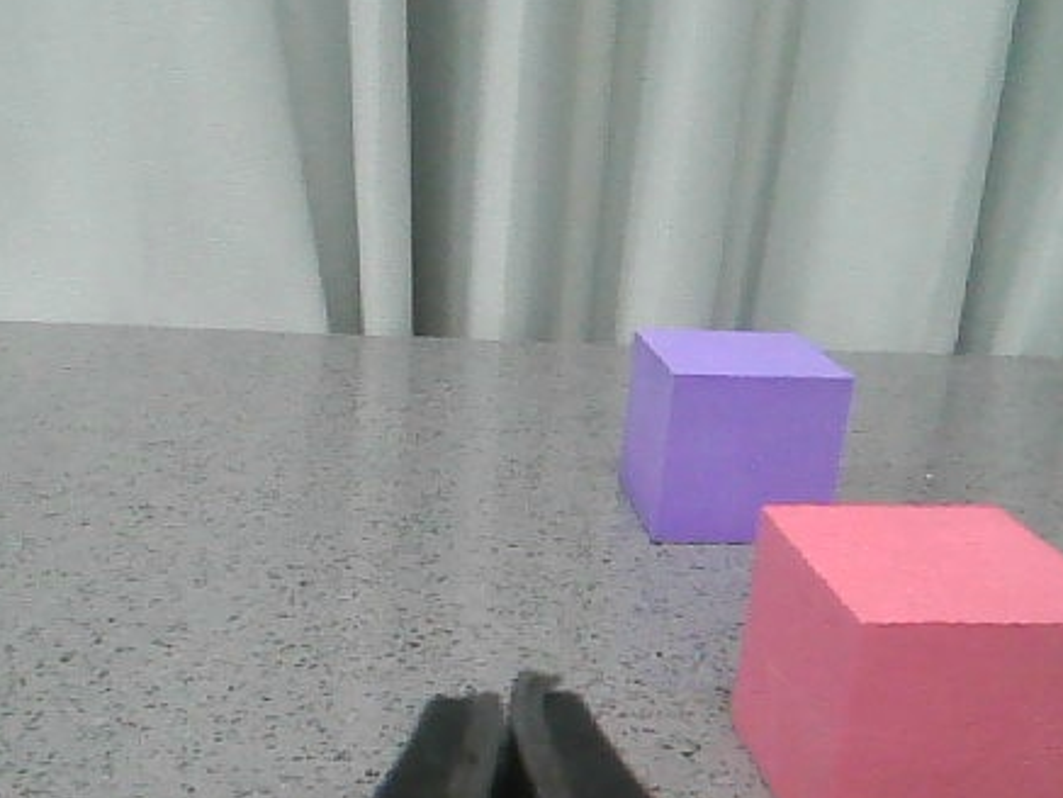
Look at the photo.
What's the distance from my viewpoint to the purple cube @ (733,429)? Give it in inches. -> The camera is 15 inches from the purple cube @ (733,429).
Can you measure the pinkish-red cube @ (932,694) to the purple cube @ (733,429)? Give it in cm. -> 17 centimeters
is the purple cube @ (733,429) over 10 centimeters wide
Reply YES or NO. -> NO
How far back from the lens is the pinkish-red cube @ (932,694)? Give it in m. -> 0.24 meters, roughly.
